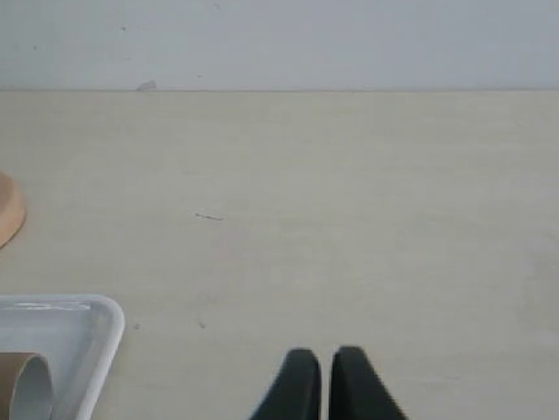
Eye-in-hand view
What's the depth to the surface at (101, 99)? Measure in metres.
0.694 m or so.
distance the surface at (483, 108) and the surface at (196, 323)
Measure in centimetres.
It comes to 38.2 cm.
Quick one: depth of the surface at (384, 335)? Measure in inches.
About 14.7 in from the camera.
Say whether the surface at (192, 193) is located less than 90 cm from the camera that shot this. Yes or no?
Yes.
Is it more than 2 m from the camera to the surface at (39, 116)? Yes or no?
No.
